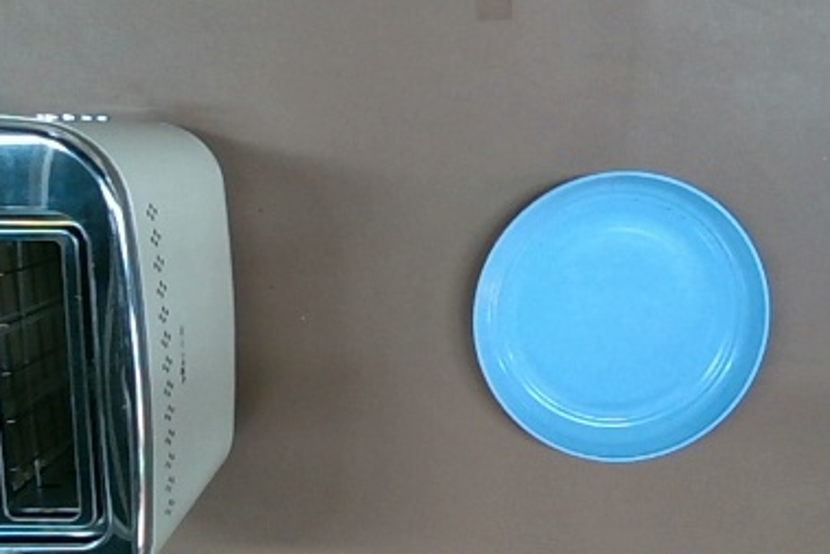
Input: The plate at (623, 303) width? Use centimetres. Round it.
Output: 20 cm
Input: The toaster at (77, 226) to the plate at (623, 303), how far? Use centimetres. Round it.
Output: 35 cm
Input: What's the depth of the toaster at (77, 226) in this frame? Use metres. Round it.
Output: 0.39 m
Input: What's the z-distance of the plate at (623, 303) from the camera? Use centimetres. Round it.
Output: 58 cm
